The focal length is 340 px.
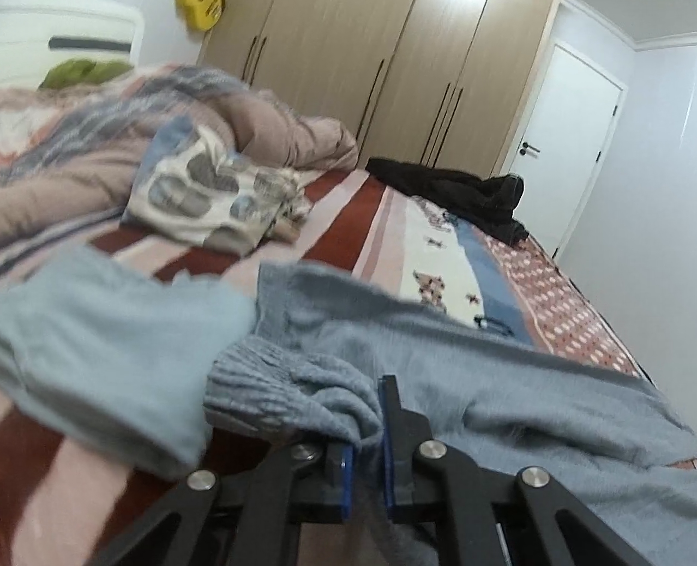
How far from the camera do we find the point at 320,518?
61 millimetres

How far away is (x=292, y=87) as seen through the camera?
5.983 ft

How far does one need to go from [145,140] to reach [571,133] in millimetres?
2939

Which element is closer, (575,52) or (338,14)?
(338,14)

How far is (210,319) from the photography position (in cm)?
22.3

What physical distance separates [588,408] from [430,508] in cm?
37.8

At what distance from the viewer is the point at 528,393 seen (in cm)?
29.2

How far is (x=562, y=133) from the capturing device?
2.162 metres

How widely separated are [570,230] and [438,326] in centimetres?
291.3

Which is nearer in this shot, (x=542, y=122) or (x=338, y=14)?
(x=338, y=14)

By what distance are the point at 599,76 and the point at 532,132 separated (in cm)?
93.2

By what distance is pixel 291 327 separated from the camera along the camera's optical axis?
0.940 ft

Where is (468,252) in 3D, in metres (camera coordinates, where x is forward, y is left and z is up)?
(0.725, -0.271, 0.072)

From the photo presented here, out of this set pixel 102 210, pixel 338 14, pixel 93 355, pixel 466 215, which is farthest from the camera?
pixel 338 14

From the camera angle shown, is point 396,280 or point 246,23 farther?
point 246,23

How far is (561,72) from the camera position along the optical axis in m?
1.914

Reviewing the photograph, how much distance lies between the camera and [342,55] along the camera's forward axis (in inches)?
66.62

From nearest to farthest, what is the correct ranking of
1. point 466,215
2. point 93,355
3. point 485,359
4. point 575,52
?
point 93,355 < point 485,359 < point 466,215 < point 575,52

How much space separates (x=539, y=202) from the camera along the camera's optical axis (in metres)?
2.481

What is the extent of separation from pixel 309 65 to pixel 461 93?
0.944 metres

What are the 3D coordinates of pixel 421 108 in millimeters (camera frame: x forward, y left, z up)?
(1803, -428, 1068)

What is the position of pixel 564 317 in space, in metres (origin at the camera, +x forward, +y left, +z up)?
(0.559, -0.424, -0.065)

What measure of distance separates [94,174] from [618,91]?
345.0 centimetres
